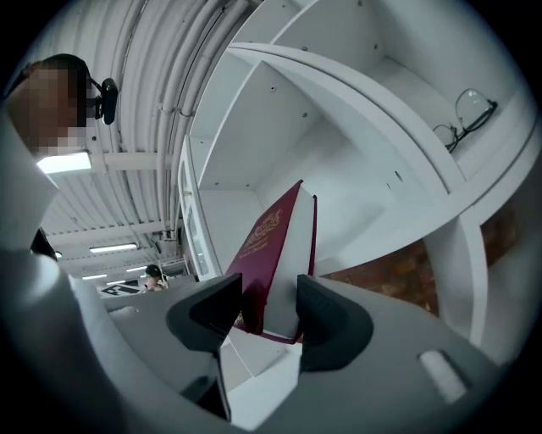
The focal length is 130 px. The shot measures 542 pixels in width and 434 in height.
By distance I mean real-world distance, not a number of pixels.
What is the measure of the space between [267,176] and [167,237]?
10.556 feet

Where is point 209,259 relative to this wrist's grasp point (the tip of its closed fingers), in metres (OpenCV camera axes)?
(-0.151, 0.064, 0.199)

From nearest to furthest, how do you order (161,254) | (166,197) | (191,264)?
(166,197) → (191,264) → (161,254)

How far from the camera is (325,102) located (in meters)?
0.159

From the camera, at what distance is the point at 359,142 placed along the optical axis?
191 mm

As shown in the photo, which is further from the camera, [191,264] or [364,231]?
[191,264]

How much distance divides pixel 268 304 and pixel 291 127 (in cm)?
37.7

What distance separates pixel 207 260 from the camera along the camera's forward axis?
32.0 cm

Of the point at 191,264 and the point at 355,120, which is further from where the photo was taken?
the point at 191,264

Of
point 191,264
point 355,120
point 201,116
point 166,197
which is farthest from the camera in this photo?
point 191,264

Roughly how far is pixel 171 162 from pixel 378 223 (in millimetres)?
1852

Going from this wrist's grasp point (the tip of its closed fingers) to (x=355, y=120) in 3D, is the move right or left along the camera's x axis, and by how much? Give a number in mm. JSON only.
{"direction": "right", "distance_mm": 112}

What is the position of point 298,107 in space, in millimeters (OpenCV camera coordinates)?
(67, -256, 248)

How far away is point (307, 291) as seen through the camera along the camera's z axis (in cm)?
7.6

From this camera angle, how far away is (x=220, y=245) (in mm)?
333

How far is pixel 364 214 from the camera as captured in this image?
26.3 centimetres

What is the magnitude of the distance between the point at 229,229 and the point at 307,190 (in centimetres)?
26.0

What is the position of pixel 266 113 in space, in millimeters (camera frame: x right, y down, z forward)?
(-9, -224, 239)

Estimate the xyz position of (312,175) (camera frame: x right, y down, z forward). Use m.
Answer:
(0.118, -0.113, 0.345)

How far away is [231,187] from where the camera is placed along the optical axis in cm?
44.2

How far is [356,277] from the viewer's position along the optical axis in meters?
0.343

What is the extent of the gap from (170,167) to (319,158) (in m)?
1.703

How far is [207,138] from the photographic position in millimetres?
507

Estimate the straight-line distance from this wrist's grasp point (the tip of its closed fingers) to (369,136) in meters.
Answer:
0.196

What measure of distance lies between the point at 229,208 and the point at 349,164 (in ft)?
1.213

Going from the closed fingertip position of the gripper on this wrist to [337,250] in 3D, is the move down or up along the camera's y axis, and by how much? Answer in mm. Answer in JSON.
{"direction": "down", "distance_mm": 45}

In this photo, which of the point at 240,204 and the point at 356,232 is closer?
the point at 356,232
